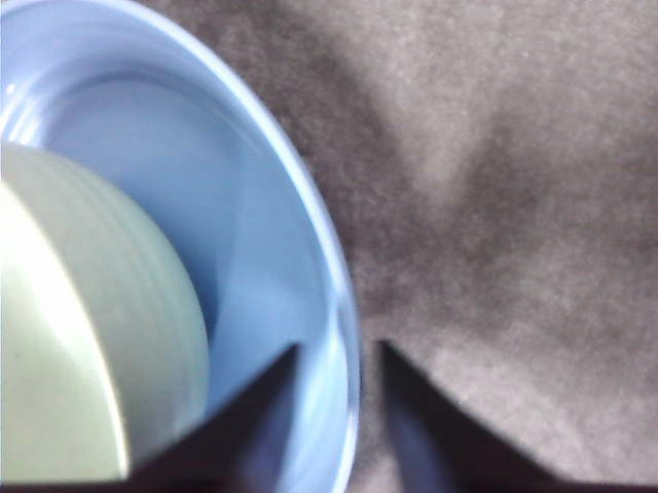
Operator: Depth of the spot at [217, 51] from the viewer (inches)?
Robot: Around 5.3 inches.
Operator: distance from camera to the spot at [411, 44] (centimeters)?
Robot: Its depth is about 11.2 centimeters.
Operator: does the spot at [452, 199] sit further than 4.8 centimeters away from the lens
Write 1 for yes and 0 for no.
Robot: 1
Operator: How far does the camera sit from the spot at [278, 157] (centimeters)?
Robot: Roughly 11.7 centimeters.
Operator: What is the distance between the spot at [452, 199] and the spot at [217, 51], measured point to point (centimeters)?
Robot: They're about 8.0 centimeters apart.
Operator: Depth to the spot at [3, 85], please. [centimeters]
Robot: Somewhere near 14.5 centimeters.
